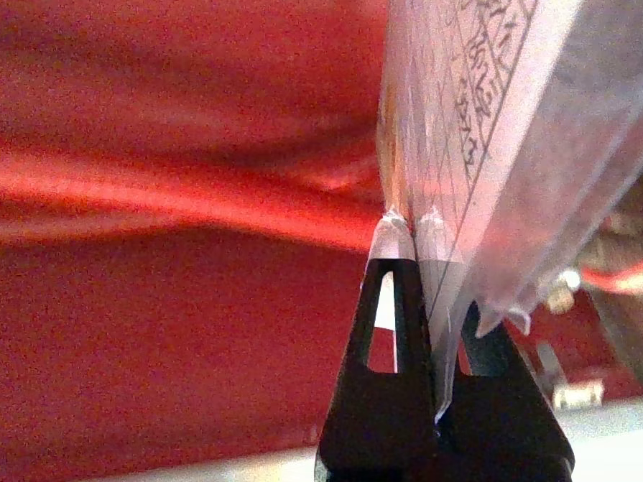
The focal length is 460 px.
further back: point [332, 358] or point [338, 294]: Point [338, 294].
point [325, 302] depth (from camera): 0.277 meters.
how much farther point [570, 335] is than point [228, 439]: 0.089 meters.
